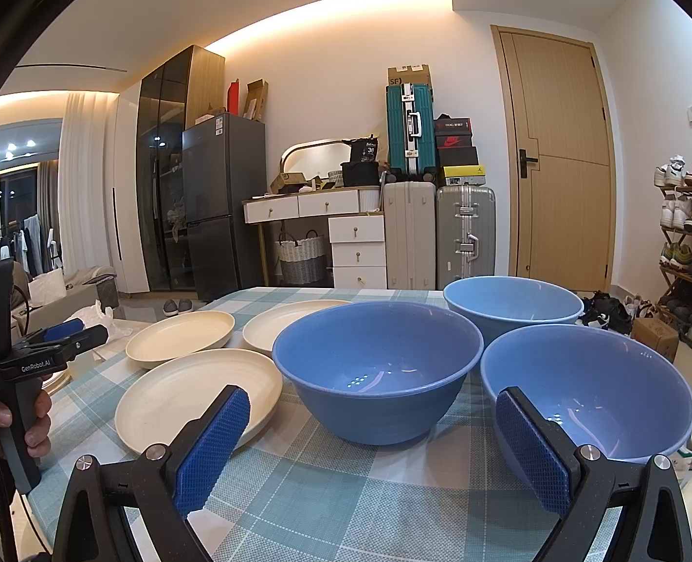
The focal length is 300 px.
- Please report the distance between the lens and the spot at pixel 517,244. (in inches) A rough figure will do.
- In this image, the depth of the spot at pixel 517,244 is roughly 76 in.
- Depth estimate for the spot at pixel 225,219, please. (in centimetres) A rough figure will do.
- The range from the camera to the spot at pixel 225,219 is 199 cm.
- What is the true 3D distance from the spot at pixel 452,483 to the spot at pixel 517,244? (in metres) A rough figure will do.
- From the spot at pixel 452,483 to the spot at pixel 517,244 it is 2.16 m.
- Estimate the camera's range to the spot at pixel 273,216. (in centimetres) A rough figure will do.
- From the lens, the spot at pixel 273,216 is about 191 cm away.
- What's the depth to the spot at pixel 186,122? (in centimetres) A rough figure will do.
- The estimated depth of the spot at pixel 186,122 from the camera is 194 cm.
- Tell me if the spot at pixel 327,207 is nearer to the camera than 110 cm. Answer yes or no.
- no
